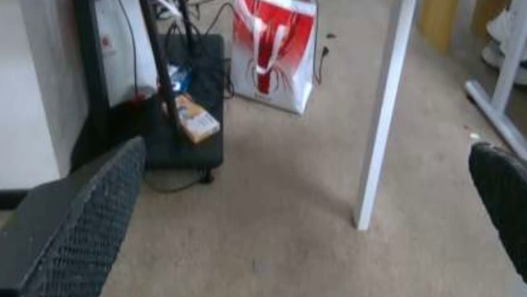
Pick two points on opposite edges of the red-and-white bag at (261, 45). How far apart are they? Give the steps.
Actual span ≈ 29.5 cm
Opposite edges: (232, 44), (314, 49)
Apparent span = √((314 - 232)² + (49 - 44)²) = 82 px
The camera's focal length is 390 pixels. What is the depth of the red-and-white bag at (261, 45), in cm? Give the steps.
Depth = focal length · actual span / apparent span = 390 · 29.5 / 82 = 140.3 cm
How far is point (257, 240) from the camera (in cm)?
102.7
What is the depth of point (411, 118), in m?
1.47
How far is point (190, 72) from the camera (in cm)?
142.1
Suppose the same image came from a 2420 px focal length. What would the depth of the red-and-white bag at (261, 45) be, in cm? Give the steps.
Depth = focal length · actual span / apparent span = 2420 · 29.5 / 82 = 870.6 cm
